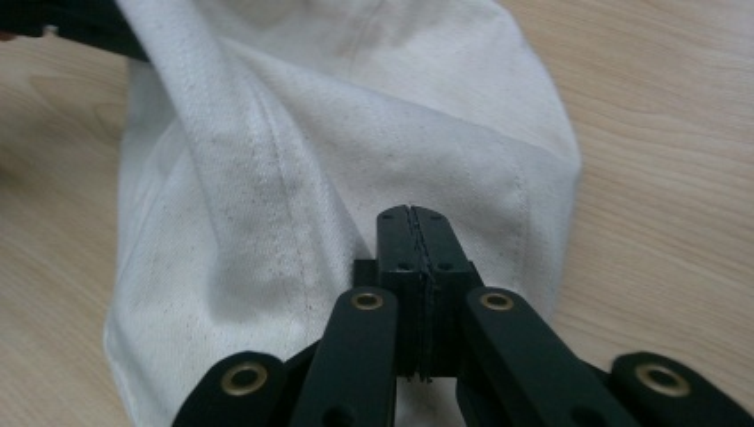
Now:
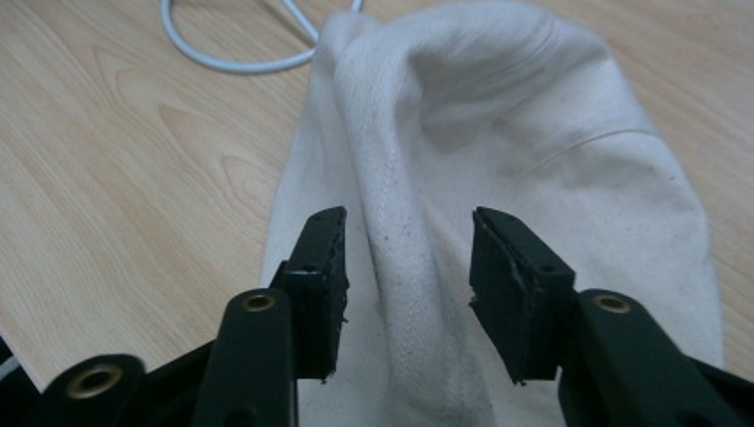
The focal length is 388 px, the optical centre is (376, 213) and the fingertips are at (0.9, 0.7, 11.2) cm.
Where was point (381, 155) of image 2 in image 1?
out of view
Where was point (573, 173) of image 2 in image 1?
[394, 28]
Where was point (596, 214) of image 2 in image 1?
[428, 54]
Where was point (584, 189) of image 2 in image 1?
[410, 39]
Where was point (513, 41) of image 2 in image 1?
out of view
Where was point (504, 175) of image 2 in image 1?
[338, 55]
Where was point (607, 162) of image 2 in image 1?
[414, 4]
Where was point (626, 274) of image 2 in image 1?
[467, 84]
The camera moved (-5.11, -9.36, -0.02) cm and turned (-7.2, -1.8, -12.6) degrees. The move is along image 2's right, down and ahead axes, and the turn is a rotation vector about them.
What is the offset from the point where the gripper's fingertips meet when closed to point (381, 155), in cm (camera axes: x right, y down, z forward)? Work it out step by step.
In image 1: out of view, so can't triangulate
Depth ≈ 11.5 cm
Right of the camera = (x − centre x) × depth ÷ focal length = (381 − 376) × 11.5 ÷ 388 = 0.1 cm
Down from the camera = (y − centre y) × depth ÷ focal length = (155 − 213) × 11.5 ÷ 388 = -1.7 cm
Offset = (right, down, depth) − fingertips = (0.1, -1.7, 11.5) − (0.9, 0.7, 11.2) = (-0.8, -2.4, 0.3) cm
Between the fingers? no
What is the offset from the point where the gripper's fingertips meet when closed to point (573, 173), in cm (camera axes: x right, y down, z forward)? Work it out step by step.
In image 1: (394, 28)
Lens distortion: small
Without the rotation = (394, 28) rotated by (7.2, 1.8, 12.6) degrees = (456, -26)
Disparity in y = -26 − 173 = -199 px
Pixels from centre = -26 − 213 = -239 px
Depth = (focal length × move down − pixels from centre × move ahead) ÷ disparity = (388 × (-9.36) − (-239) × (-0.02)) ÷ (-199) = (-3631.68 − 4.78) ÷ (-199) = -3636.46 ÷ (-199) = 18.3 cm
Right of the camera = (x − centre x) × depth ÷ focal length = (573 − 376) × 18.3 ÷ 388 = 9.3 cm
Down from the camera = (y − centre y) × depth ÷ focal length = (173 − 213) × 18.3 ÷ 388 = -1.9 cm
Offset = (right, down, depth) − fingertips = (9.3, -1.9, 18.3) − (0.9, 0.7, 11.2) = (8.4, -2.6, 7.1) cm
Between the fingers? no
